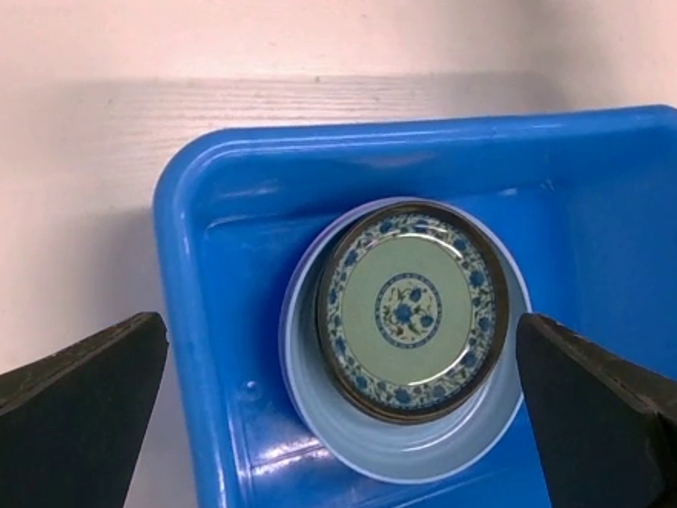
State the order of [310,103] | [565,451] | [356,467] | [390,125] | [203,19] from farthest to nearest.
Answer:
[310,103]
[203,19]
[356,467]
[390,125]
[565,451]

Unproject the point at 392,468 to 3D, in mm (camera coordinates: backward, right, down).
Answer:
(-406, 37, 146)

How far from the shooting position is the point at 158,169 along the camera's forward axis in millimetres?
405

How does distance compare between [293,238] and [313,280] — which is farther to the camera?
[293,238]

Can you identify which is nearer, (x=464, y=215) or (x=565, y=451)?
(x=565, y=451)

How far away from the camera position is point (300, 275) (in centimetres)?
39.0

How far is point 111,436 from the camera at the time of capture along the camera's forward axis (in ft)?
0.384

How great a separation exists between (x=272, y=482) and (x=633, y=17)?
541 mm

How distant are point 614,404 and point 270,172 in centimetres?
25.9

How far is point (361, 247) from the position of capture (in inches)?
16.17

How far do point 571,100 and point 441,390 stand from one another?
301mm

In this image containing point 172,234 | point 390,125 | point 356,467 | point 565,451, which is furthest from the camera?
point 356,467

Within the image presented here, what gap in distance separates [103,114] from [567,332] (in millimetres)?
351

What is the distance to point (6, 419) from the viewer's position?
0.085m

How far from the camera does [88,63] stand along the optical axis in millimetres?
391

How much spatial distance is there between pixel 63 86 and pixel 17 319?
147 millimetres

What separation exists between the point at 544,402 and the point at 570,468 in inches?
0.70

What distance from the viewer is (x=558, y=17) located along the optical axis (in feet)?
1.768

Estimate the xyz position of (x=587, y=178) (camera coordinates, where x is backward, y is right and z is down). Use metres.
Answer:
(-0.499, 0.212, -0.064)

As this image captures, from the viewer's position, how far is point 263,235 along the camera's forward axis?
42.6cm

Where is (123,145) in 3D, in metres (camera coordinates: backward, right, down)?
(-0.397, -0.139, -0.071)

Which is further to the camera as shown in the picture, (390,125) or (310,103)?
(310,103)

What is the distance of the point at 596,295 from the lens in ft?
1.680
